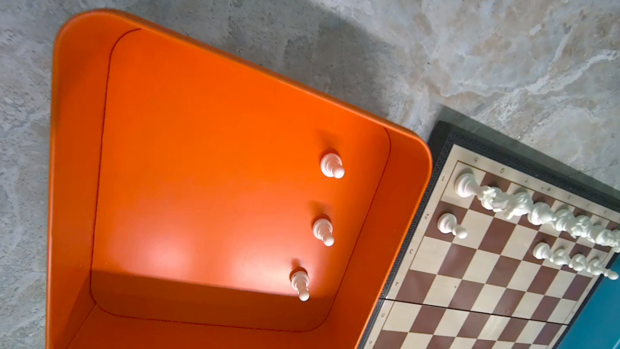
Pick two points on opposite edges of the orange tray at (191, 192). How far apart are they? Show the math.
Physical span ≈ 18.5 cm
Edge pixels: (49, 196), (417, 207)
Span in pixels = √((417 - 49)² + (207 - 196)²) = 368 px
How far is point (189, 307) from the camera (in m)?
0.223
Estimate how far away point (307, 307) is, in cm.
25.3
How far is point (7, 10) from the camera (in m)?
0.141
